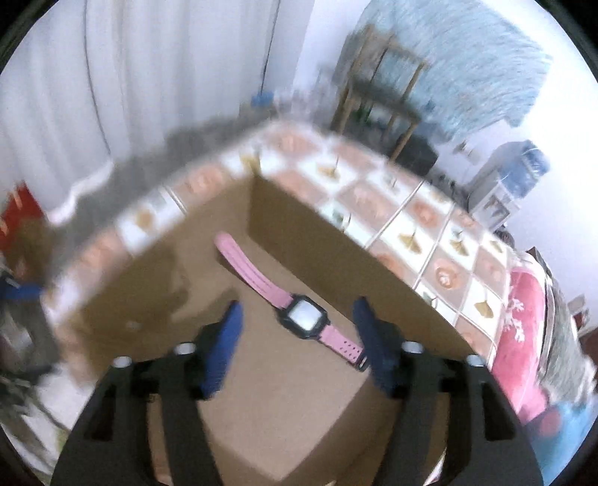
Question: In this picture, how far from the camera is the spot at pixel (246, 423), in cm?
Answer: It's roughly 20.4 cm from the lens.

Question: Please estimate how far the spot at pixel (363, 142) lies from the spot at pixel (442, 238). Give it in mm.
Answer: Roughly 1241 mm in a straight line.

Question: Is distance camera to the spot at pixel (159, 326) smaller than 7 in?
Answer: No

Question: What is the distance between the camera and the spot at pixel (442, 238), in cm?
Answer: Estimated at 41.9 cm.

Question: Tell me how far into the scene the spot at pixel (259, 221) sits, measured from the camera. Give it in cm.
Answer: 28.1 cm.

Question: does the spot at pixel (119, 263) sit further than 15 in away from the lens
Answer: No

